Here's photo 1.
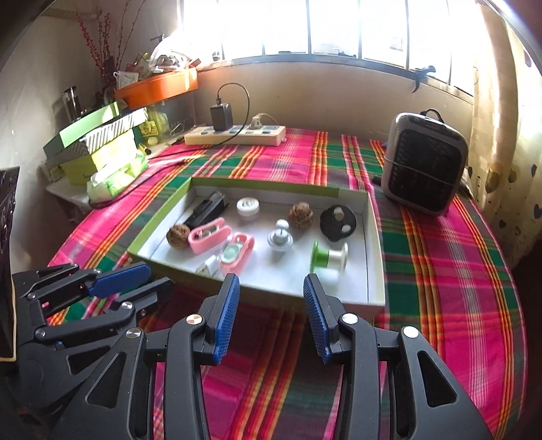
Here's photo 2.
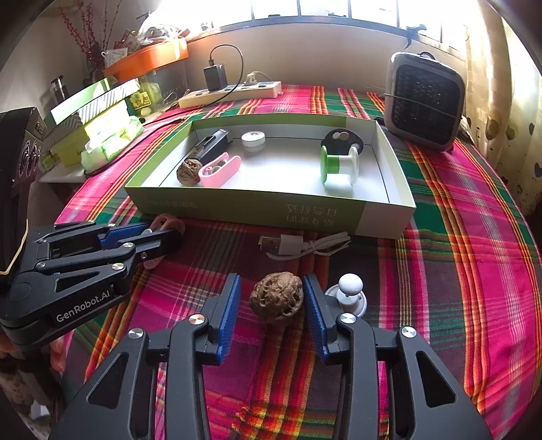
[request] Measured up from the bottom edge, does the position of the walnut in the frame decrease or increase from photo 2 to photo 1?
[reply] increase
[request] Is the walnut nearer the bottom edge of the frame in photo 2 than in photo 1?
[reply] yes
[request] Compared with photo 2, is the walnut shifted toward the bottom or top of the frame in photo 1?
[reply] top
